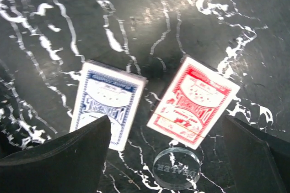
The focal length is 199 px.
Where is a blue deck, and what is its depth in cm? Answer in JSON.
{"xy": [105, 103], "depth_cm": 21.7}
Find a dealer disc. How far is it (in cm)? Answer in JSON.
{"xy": [176, 167], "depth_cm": 25.9}
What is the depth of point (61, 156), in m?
0.080
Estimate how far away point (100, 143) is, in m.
0.126
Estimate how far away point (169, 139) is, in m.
0.253
